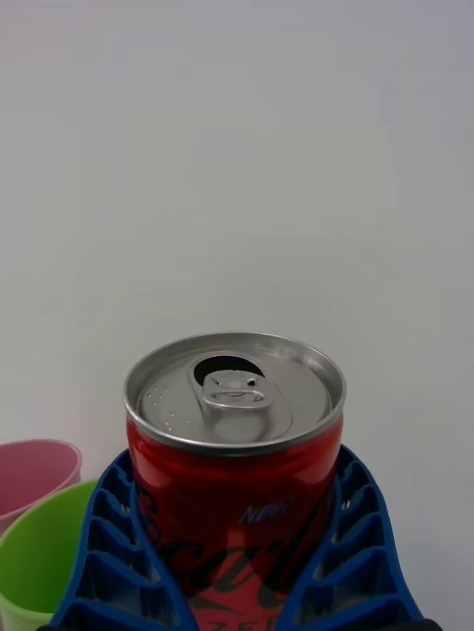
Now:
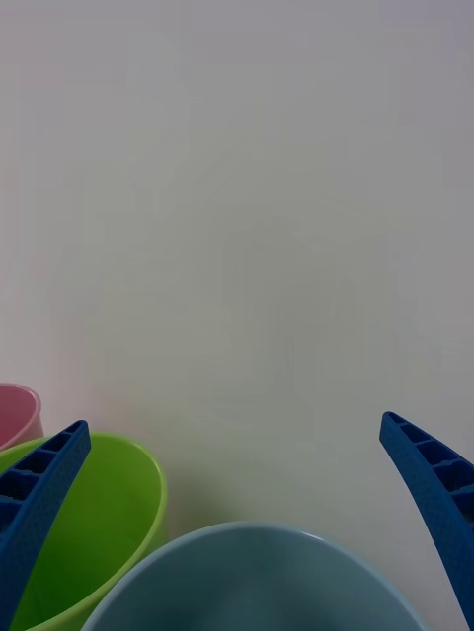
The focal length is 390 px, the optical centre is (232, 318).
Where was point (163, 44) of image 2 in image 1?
[186, 182]
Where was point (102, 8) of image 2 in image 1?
[141, 156]
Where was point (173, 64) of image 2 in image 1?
[193, 195]
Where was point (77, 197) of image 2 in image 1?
[111, 285]
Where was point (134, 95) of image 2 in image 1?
[163, 214]
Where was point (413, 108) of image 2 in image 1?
[361, 233]
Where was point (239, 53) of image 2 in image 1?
[241, 192]
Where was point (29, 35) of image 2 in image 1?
[81, 169]
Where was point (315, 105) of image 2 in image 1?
[296, 228]
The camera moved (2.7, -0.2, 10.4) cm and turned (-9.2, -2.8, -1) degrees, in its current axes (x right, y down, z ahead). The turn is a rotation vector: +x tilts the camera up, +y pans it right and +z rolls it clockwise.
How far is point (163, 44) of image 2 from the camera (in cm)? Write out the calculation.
Same point in image 1: (186, 182)
Lens distortion: too large to triangulate
Depth: about 31.3 cm
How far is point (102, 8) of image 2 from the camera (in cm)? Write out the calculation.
Same point in image 1: (141, 156)
Lens distortion: too large to triangulate
Depth: about 32.9 cm
